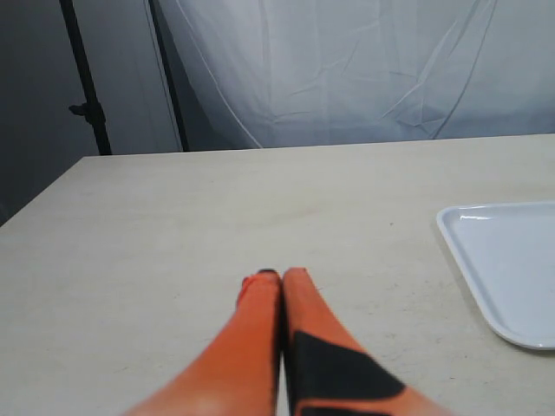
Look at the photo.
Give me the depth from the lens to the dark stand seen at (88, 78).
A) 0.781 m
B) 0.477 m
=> A
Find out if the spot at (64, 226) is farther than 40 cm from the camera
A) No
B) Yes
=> B
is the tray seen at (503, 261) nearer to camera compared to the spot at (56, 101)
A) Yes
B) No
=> A
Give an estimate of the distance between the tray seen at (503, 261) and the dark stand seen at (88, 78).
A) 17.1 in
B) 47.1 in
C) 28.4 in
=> C
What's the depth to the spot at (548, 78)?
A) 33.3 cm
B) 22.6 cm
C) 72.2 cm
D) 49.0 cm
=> C
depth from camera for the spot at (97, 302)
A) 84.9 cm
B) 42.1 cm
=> B
